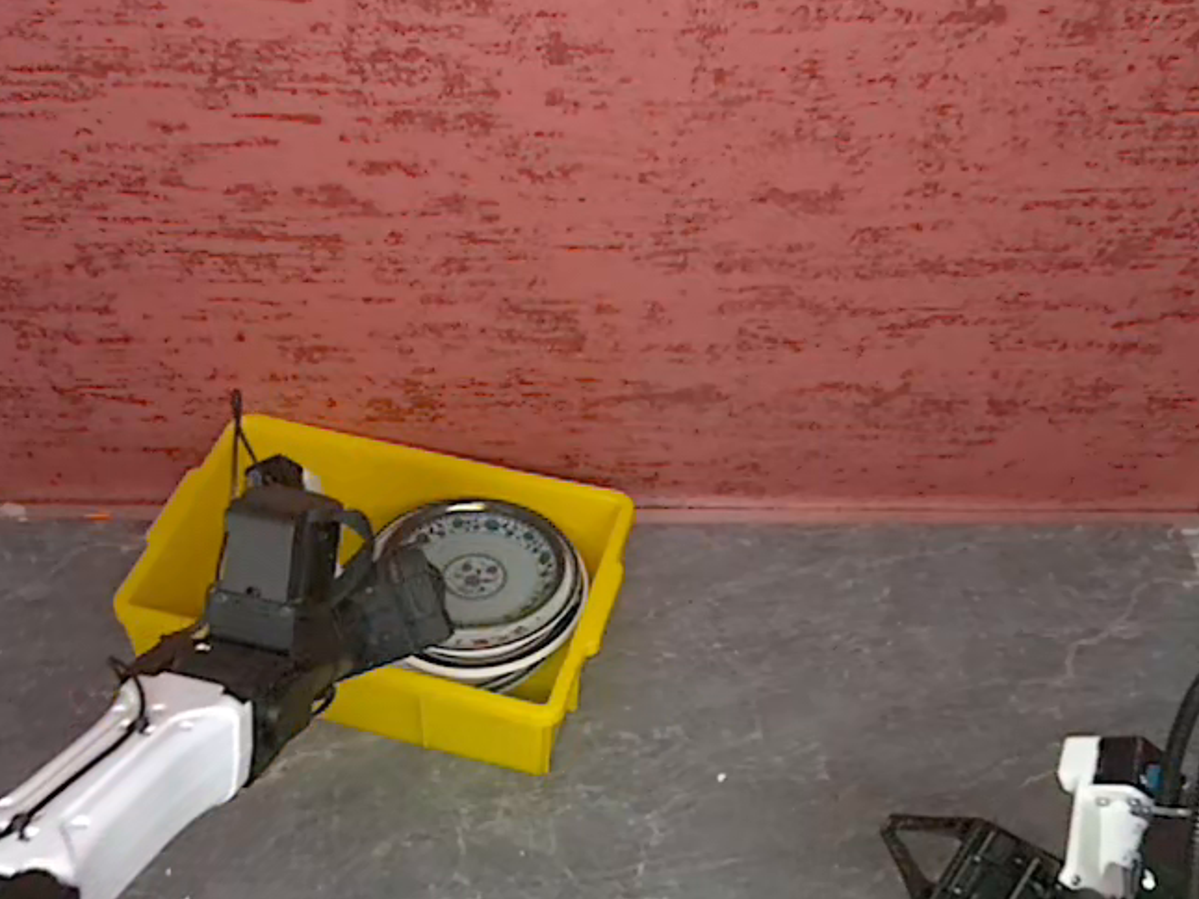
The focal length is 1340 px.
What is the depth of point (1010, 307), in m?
1.11
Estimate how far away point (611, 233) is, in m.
1.05
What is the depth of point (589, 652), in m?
1.03
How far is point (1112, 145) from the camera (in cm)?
99.7
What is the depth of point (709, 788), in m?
1.06
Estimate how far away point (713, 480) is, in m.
1.26
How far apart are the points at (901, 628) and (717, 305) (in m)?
0.32
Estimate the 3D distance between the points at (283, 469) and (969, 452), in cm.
67.1
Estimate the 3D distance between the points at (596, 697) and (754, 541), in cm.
24.1
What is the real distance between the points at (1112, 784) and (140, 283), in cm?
81.7
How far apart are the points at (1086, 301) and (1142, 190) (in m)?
0.11
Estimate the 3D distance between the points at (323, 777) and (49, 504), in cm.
44.2
